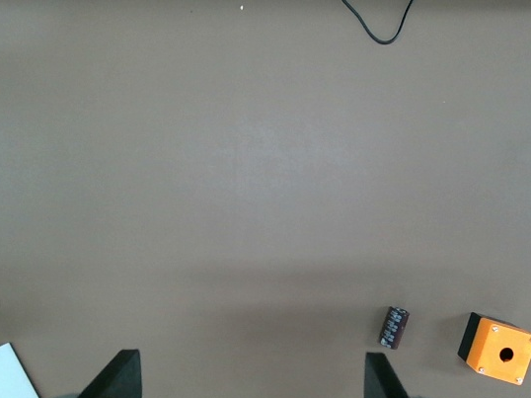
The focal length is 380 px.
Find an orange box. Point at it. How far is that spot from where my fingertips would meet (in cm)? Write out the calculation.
Where the fingertips would meet: at (256, 361), depth ≈ 16.4 cm
Orange box: at (497, 349), depth ≈ 55.8 cm
Ahead = object depth - fingertip depth = 55.8 - 16.4 = 39.4 cm
Right of the fingertips ≈ 32.9 cm
Down from the fingertips ≈ 12.7 cm
Distance = sqrt(ahead^2 + right^2 + down^2) = sqrt(39.4^2 + 32.9^2 + 12.7^2) = 52.9 cm
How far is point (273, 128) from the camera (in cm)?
60.5
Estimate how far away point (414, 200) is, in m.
0.608
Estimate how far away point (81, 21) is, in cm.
60.0
